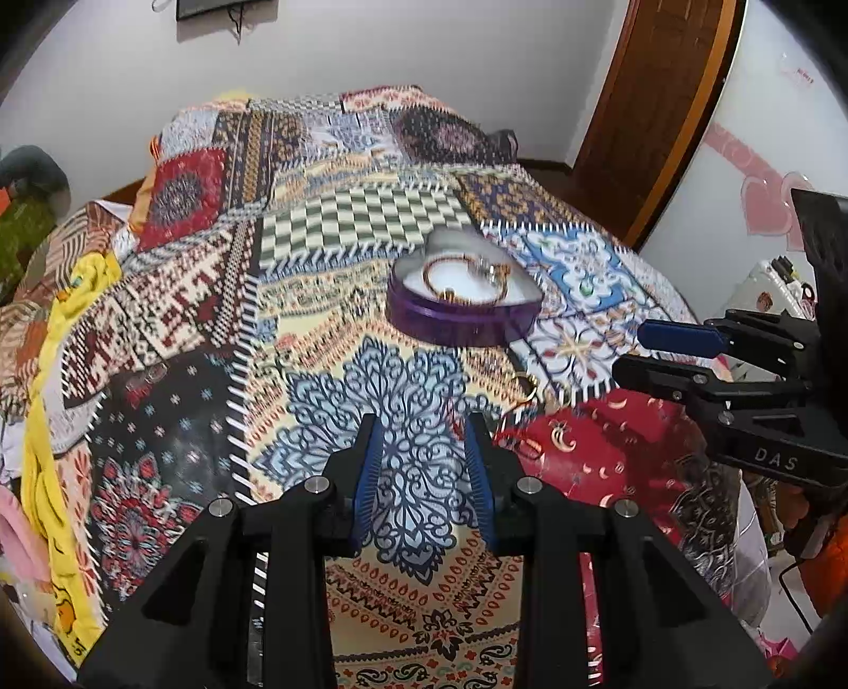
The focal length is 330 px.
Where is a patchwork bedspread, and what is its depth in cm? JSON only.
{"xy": [222, 296], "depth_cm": 21.5}
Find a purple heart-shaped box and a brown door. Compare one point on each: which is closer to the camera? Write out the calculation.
Purple heart-shaped box: at (462, 314), depth ≈ 18.6 cm
Brown door: at (652, 106), depth ≈ 112.8 cm
Depths: 18.6 < 112.8
Answer: purple heart-shaped box
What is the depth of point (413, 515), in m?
0.142
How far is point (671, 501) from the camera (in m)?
0.124
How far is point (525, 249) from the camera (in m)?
0.302
